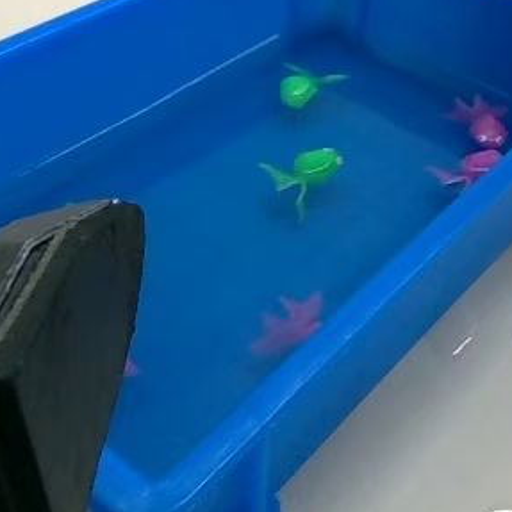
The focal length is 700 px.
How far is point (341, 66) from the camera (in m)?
0.380
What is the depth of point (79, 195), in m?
0.289
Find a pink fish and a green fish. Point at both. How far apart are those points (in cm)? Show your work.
Pink fish: at (284, 334), depth ~ 26.3 cm
Green fish: at (314, 165), depth ~ 30.7 cm
Offset in the image plane ~ 7.0 cm
Depth offset = 30.7 - 26.3 = 4.4 cm
Total distance = sqrt(offset in the image plane**2 + depth offset**2) = sqrt(7.0**2 + 4.4**2) = 8.3 cm
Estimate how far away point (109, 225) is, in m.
0.084
